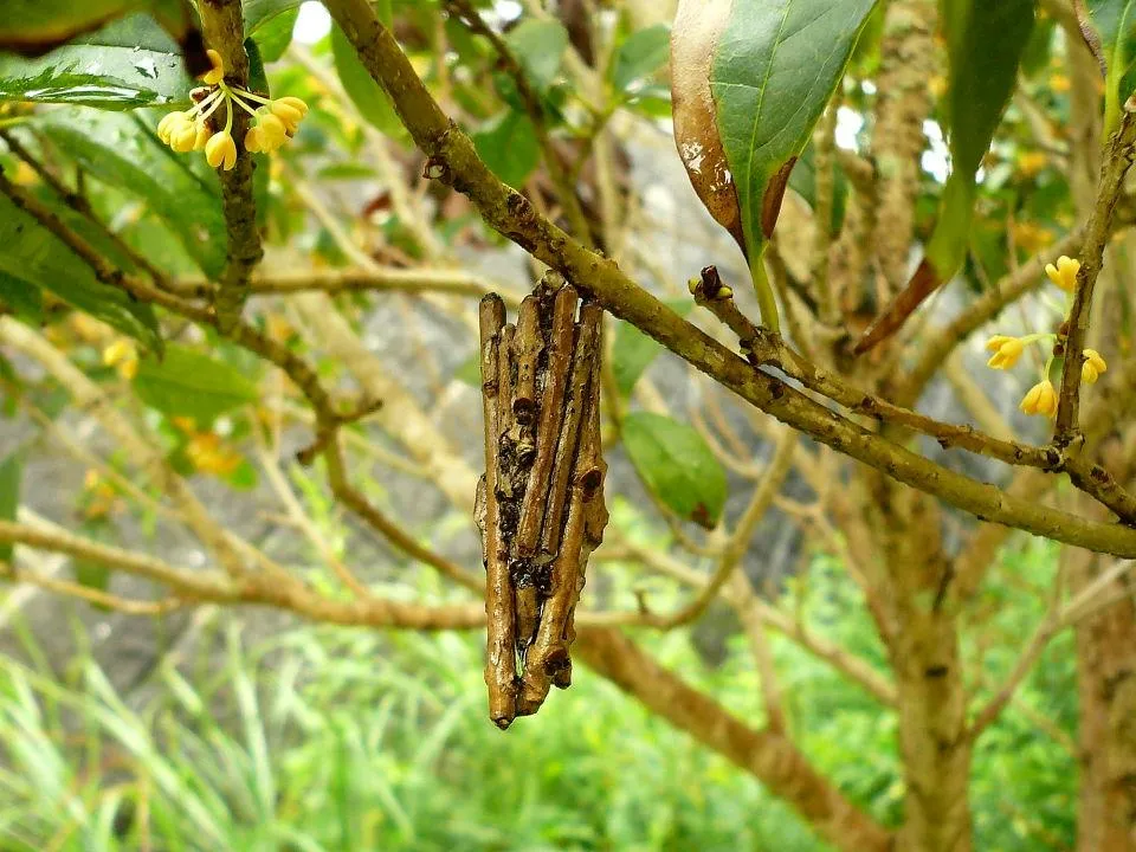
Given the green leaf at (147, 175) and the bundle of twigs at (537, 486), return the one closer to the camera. bundle of twigs
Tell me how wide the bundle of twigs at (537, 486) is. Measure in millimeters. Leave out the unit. 12
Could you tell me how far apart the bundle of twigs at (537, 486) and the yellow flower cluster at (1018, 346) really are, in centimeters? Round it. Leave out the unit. 5
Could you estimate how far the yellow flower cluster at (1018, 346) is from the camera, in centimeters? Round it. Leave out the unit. 16
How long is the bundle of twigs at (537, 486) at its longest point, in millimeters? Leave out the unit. 44
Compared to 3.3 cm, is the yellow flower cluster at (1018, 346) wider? nope
